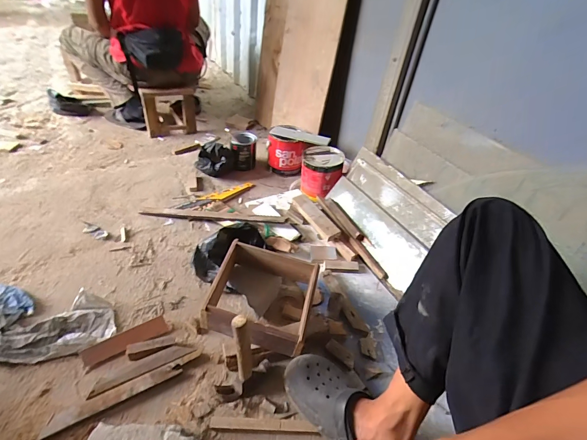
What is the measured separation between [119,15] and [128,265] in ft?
3.31

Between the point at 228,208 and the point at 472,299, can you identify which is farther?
the point at 228,208

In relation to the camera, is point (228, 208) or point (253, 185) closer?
point (228, 208)

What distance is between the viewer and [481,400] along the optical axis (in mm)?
424

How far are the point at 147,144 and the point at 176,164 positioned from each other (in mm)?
266

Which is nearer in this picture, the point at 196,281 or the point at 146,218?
the point at 196,281

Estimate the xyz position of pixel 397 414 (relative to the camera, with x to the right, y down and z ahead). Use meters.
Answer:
(0.170, 0.317, 0.544)

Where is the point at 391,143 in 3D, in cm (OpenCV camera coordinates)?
(32.3, -25.2, 110.5)

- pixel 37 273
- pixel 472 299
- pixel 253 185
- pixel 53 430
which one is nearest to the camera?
pixel 472 299

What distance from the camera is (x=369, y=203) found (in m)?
1.07

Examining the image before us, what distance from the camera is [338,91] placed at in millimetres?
1199

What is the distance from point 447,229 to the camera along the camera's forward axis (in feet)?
1.91

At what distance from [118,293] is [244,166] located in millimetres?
665

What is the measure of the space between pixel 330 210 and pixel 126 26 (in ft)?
3.58

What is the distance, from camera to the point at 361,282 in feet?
3.14

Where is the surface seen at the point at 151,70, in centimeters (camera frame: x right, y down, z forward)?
(-58.3, -61.4, 136.9)

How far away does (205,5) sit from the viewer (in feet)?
7.00

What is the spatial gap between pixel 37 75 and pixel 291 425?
239.7cm

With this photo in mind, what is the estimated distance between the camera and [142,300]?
0.85 meters

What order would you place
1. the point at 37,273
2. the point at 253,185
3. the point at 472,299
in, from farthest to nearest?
the point at 253,185 → the point at 37,273 → the point at 472,299

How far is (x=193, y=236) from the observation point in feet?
3.45

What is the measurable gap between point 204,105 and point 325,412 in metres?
1.72

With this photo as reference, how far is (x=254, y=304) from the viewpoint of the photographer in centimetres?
80.0
